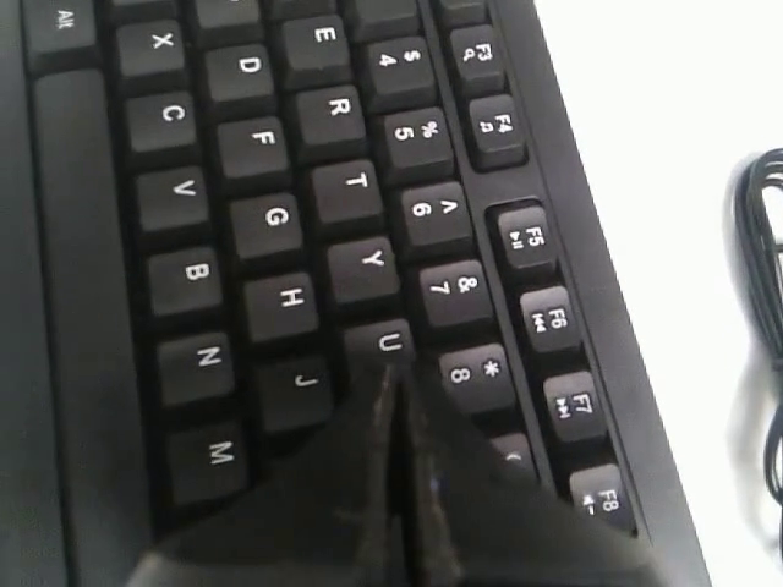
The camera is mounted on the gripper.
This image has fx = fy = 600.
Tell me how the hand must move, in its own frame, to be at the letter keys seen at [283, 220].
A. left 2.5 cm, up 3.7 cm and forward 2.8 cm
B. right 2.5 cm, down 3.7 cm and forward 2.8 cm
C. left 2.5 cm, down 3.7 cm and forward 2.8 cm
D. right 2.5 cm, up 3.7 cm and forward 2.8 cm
A.
